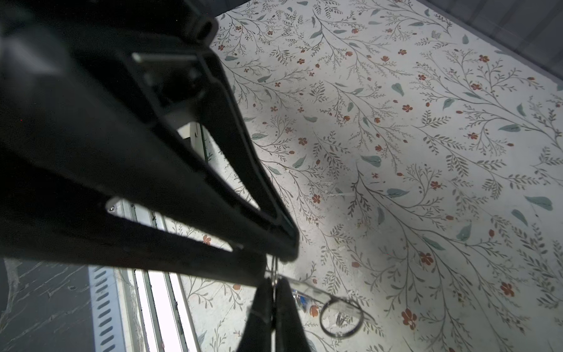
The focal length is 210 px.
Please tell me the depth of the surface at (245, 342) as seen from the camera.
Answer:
6.2 centimetres
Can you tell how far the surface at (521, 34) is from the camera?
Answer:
42.3 centimetres
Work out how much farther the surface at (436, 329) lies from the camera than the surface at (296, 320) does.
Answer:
19.5 centimetres
